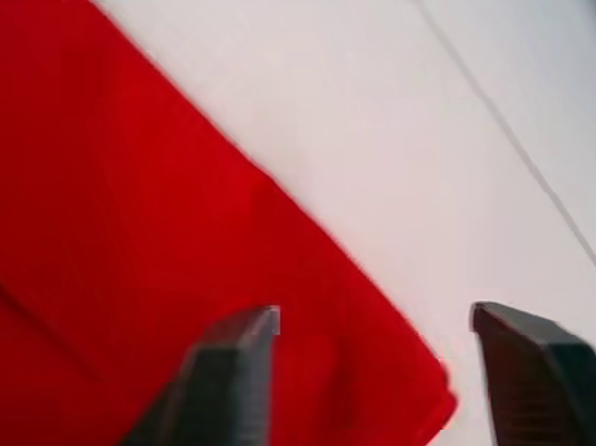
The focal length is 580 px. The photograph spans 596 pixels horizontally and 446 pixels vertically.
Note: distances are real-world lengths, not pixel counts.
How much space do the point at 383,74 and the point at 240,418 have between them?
0.144 m

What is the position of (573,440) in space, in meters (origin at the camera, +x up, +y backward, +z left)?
(-0.024, -0.061, -0.031)

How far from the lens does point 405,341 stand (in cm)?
15.0

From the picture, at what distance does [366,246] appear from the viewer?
6.45 inches

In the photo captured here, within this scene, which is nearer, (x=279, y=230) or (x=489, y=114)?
(x=279, y=230)

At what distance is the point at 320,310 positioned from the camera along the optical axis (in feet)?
0.470

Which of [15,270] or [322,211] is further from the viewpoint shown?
[322,211]

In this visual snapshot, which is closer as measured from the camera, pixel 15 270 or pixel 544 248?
pixel 15 270

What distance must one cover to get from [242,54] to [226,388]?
12.4 cm

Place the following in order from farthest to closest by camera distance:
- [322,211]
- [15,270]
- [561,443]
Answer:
[322,211] → [15,270] → [561,443]

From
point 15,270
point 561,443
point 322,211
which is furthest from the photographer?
point 322,211

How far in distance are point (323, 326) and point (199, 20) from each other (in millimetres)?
94

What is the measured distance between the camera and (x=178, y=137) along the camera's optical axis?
0.503 ft

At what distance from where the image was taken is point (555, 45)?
219 mm

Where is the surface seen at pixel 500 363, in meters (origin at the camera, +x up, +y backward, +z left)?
(-0.021, -0.084, -0.030)

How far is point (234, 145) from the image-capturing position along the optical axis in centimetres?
15.9

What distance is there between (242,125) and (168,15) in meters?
0.037

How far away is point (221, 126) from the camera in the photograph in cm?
16.2

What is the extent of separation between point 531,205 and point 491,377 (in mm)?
118

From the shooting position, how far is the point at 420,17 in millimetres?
201

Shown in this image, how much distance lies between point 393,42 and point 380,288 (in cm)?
8.5

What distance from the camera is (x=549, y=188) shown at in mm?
196

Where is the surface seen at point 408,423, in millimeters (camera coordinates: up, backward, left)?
(-49, -139, -27)
